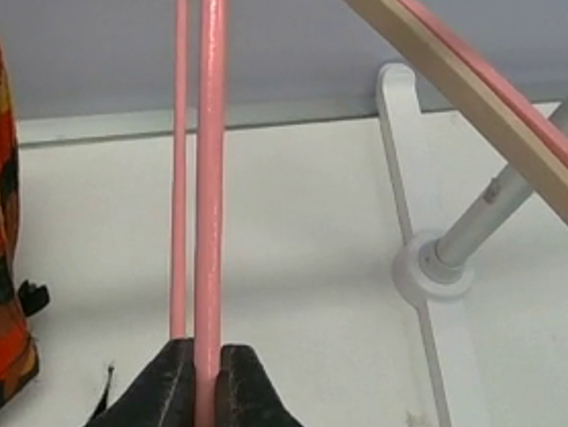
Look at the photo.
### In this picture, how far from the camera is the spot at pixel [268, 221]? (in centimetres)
~62.0 cm

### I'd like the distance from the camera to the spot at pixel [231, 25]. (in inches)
~23.8 in

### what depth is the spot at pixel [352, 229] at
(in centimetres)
~63.3 cm

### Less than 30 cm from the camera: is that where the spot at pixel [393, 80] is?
no

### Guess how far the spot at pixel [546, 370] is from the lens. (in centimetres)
~61.1 cm

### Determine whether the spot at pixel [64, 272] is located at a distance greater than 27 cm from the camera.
yes

